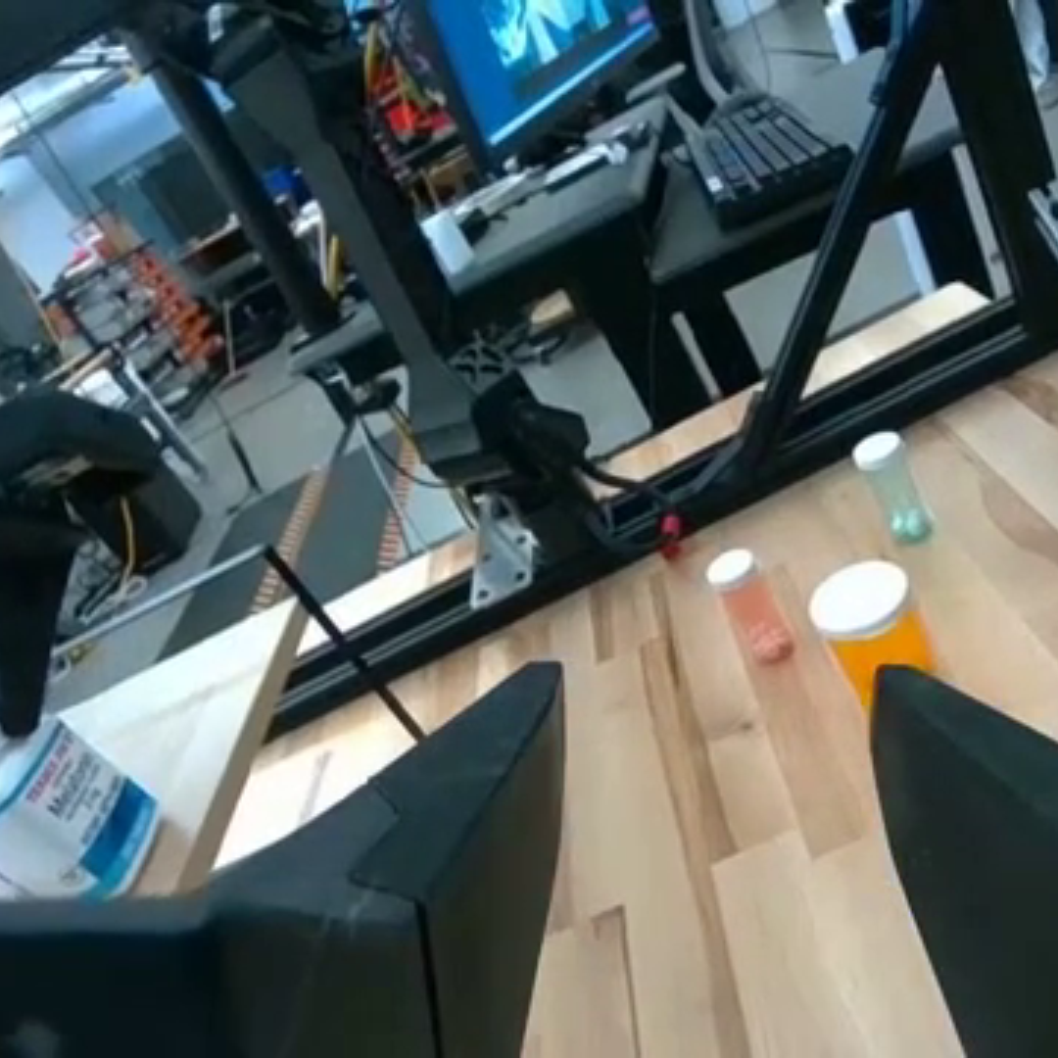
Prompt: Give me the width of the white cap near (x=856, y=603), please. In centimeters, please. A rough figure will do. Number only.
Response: 4

